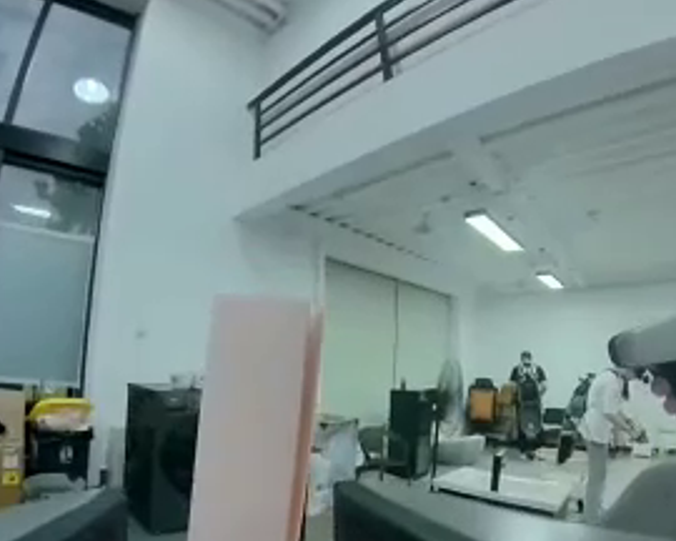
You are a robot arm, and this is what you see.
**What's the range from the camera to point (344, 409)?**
4.37 m

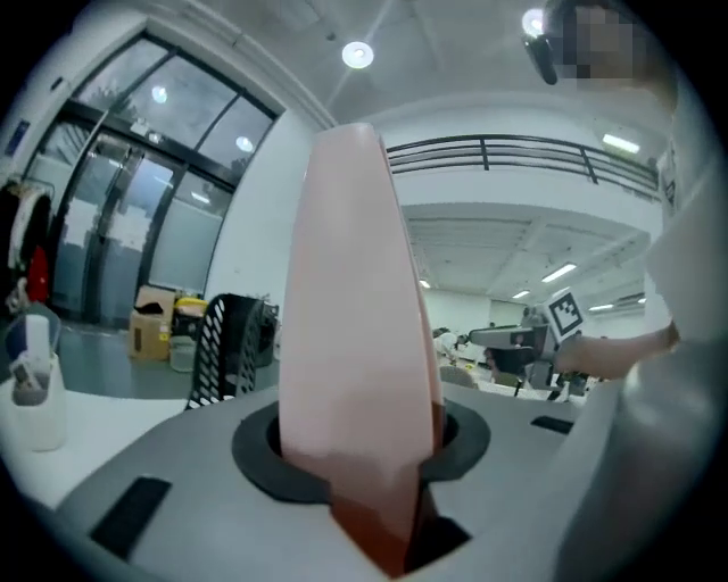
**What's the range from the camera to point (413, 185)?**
1.92 m

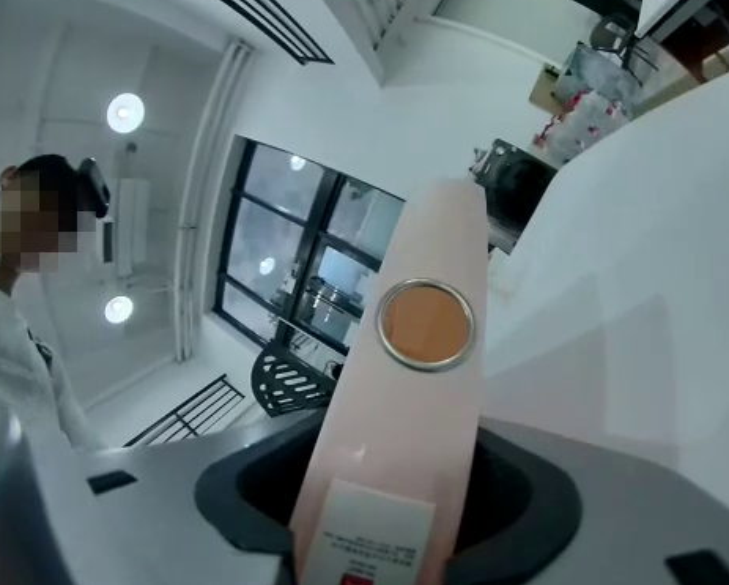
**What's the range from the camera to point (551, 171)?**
1.39 m

